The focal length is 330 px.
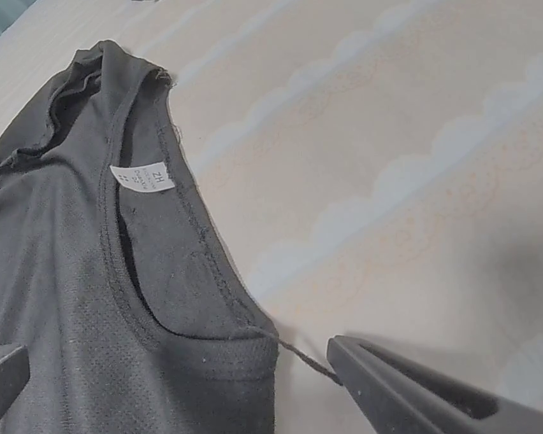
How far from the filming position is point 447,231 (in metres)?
0.113

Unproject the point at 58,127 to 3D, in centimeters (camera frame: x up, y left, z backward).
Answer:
(7.3, 17.3, -22.6)

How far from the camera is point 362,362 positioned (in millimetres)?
87

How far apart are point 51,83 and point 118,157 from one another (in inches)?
5.67

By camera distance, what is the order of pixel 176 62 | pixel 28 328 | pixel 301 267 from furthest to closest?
1. pixel 176 62
2. pixel 28 328
3. pixel 301 267

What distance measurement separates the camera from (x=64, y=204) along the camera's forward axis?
0.181 m

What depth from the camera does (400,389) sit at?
0.074 metres

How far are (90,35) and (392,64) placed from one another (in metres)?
0.362

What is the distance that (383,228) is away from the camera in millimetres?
121

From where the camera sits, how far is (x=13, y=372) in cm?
6.8

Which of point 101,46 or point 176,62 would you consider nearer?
point 176,62

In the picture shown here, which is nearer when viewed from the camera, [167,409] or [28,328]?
[167,409]

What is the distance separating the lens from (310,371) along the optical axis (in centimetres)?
10.8

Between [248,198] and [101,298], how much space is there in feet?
0.281

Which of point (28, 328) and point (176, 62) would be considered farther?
point (176, 62)

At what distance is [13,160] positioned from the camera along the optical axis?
0.218 metres

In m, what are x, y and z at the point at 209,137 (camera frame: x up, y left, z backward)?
(0.043, 0.032, -0.173)

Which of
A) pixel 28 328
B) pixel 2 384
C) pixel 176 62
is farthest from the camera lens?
pixel 176 62

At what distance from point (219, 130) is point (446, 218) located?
115 mm

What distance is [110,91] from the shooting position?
0.197m

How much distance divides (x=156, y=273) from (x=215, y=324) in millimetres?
41

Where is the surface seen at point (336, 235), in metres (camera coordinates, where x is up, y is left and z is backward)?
(-0.007, -0.024, -0.126)

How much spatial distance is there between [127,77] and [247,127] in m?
0.111
